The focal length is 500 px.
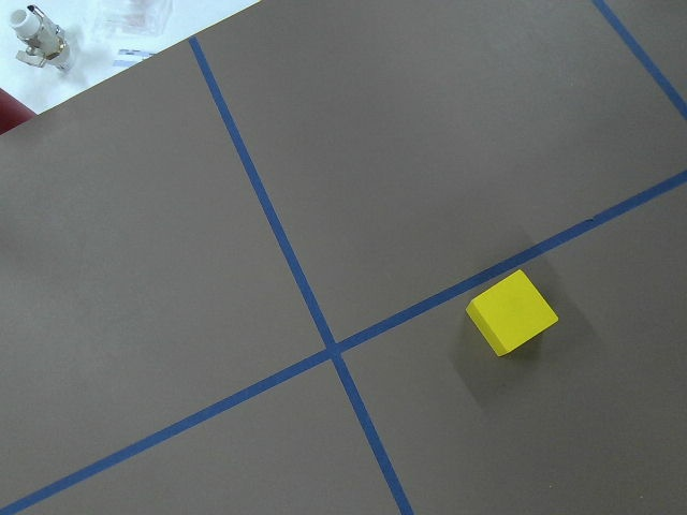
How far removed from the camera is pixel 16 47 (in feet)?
2.359

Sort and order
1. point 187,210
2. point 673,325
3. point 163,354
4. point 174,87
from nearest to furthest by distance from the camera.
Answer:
point 673,325 < point 163,354 < point 187,210 < point 174,87

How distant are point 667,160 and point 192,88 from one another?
49.2 cm

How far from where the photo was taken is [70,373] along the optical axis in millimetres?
497

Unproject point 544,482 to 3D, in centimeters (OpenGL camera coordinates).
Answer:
(16.8, -18.6, -41.6)

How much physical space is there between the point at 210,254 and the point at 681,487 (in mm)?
463

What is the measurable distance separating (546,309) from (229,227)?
1.020ft

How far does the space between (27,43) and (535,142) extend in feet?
2.163

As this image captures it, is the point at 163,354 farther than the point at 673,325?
Yes

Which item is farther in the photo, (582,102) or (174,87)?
(174,87)

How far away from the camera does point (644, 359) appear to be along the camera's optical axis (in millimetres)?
428

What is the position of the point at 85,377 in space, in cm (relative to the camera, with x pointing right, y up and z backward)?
(-25.7, -11.7, -49.5)

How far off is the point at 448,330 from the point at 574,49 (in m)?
0.316

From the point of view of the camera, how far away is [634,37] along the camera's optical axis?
50.1 cm

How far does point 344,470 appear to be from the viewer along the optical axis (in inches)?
17.32

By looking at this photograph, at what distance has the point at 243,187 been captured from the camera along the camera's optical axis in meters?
0.521

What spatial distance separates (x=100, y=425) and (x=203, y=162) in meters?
0.283

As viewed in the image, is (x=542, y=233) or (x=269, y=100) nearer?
(x=542, y=233)

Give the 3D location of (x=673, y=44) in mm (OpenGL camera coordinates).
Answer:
(329, 215, -493)

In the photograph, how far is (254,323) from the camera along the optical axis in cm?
48.4

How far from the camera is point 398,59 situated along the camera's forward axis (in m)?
0.532

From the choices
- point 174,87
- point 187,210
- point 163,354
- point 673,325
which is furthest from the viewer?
point 174,87

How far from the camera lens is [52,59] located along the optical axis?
2.280 ft
